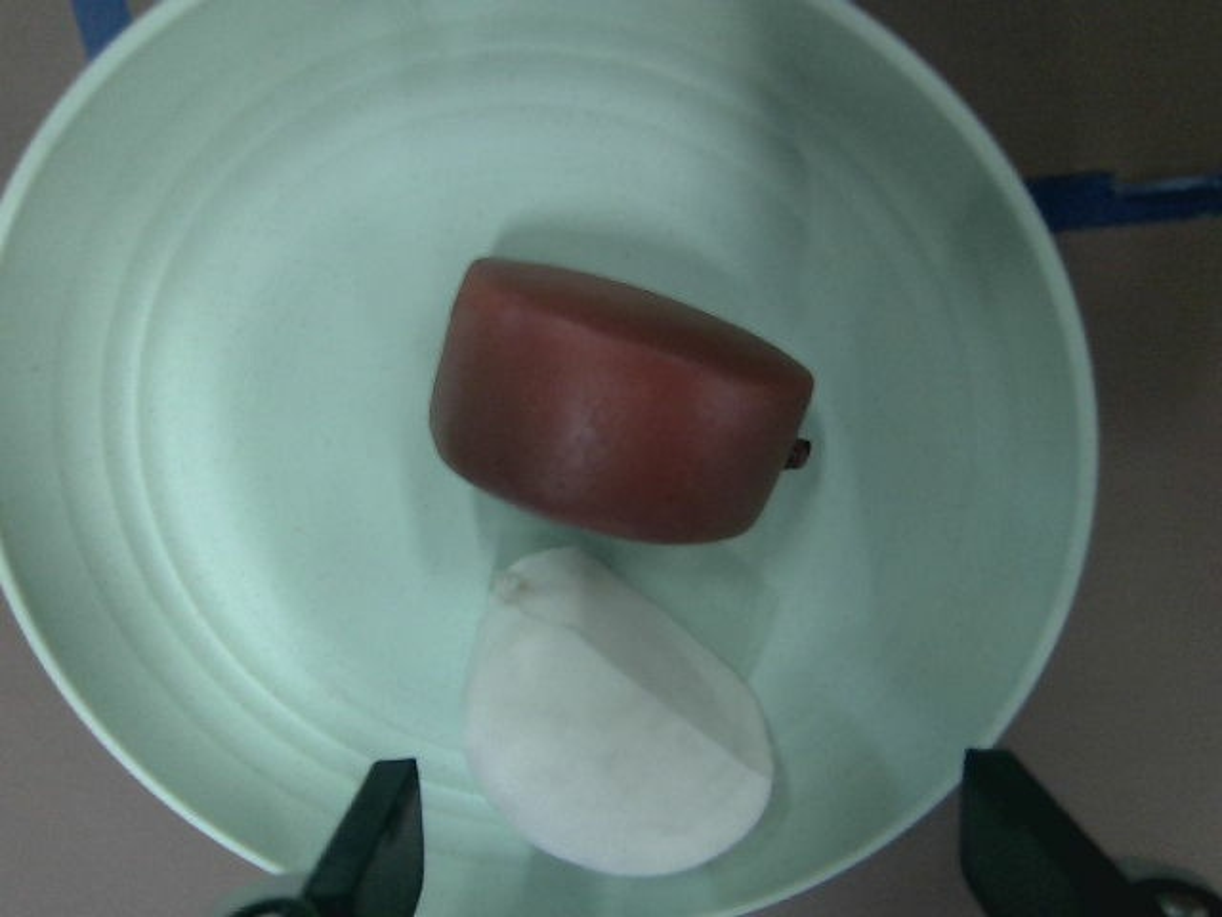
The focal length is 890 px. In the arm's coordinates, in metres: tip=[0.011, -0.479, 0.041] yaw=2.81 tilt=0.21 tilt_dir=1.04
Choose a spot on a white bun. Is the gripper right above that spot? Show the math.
White bun: pixel (615, 747)
Where the gripper would land: (683, 748)
Error right in the picture ≈ -0.013 m
Error up in the picture ≈ 0.003 m
Picture right, in the arm's axes = (cos(yaw), sin(yaw)) = (cos(2.81), sin(2.81)) = (-0.946, 0.326)
Picture up, in the arm's axes = (-sin(yaw), cos(yaw)) = (-0.326, -0.946)
Move = error right × picture right + error up × picture up = -0.013 × (-0.946, 0.326) + 0.003 × (-0.326, -0.946) = (0.011, -0.007) m
Target = tip + move = (0.011, -0.479) + (0.011, -0.007) = (0.022, -0.486) m
Distance to move = √(0.011² + (-0.007)²) = 0.013 m
Lined up (within 0.02 m)? 0.013 < 0.02, so yes
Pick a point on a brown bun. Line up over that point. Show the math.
Brown bun: pixel (611, 402)
Where the gripper would land: (683, 748)
Error right in the picture ≈ -0.011 m
Error up in the picture ≈ 0.073 m
Picture right, in the arm's axes = (cos(yaw), sin(yaw)) = (cos(2.81), sin(2.81)) = (-0.946, 0.326)
Picture up, in the arm's axes = (-sin(yaw), cos(yaw)) = (-0.326, -0.946)
Move = error right × picture right + error up × picture up = -0.011 × (-0.946, 0.326) + 0.073 × (-0.326, -0.946) = (-0.013, -0.073) m
Target = tip + move = (0.011, -0.479) + (-0.013, -0.073) = (-0.002, -0.552) m
Distance to move = √((-0.013)² + (-0.073)²) = 0.074 m
Lined up to begin with (within 0.02 m)? 0.074 ≥ 0.02, so no
